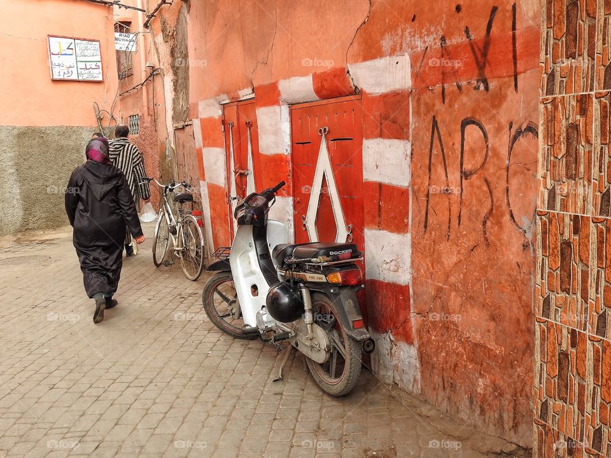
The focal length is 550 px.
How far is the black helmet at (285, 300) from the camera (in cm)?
396.7
